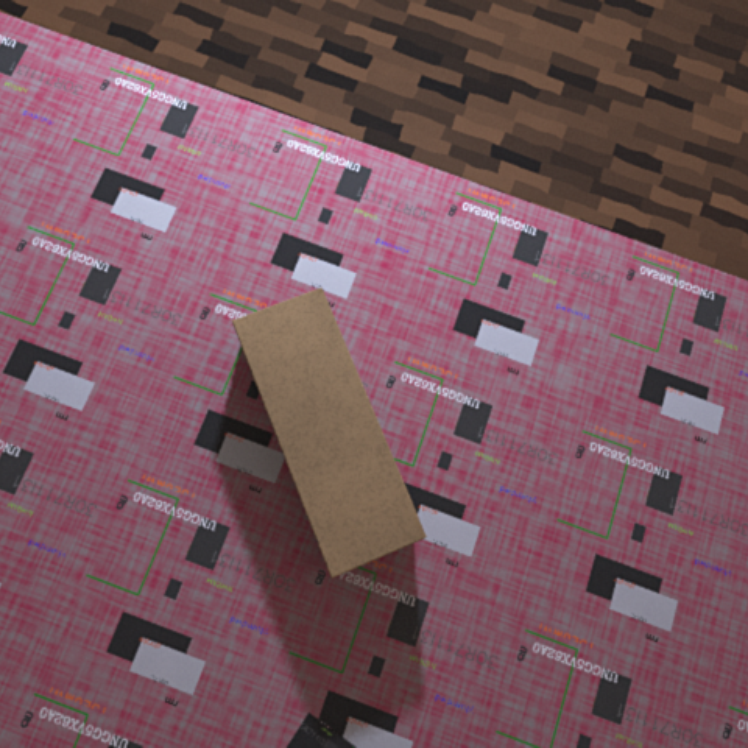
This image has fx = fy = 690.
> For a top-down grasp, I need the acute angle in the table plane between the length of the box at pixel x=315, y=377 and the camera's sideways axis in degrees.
67 degrees
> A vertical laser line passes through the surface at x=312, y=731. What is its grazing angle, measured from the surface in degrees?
82 degrees
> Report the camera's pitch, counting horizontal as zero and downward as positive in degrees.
76 degrees
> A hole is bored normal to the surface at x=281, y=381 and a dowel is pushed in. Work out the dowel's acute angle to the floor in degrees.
90 degrees
